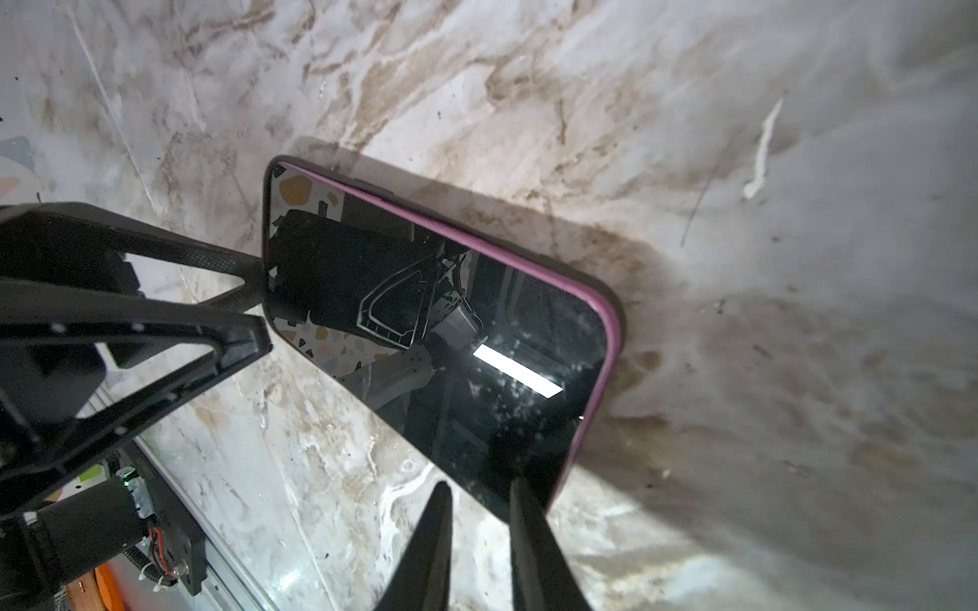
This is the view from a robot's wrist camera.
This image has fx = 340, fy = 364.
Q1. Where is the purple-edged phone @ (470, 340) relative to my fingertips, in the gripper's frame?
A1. 2 mm left, 33 mm up, 25 mm forward

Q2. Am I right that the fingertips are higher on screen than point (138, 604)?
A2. yep

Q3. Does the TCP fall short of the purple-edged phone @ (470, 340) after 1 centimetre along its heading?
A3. yep

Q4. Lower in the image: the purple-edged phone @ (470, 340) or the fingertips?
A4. the fingertips

